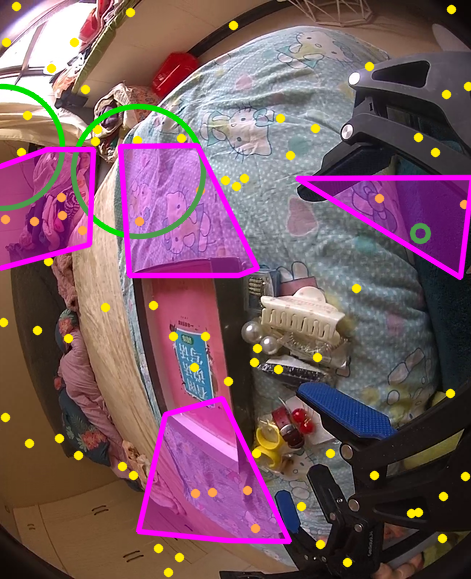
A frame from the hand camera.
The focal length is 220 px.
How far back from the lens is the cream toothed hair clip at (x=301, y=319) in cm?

17.6 centimetres

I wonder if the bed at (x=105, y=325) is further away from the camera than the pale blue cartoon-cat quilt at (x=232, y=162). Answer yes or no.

Yes

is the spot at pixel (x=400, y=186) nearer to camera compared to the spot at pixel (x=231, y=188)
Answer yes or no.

Yes

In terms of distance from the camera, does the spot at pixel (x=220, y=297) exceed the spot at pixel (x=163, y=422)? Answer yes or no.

No

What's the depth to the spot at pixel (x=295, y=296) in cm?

20.3 centimetres

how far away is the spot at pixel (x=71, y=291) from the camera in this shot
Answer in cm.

113.0 centimetres

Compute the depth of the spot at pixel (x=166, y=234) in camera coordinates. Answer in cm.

32.4 centimetres

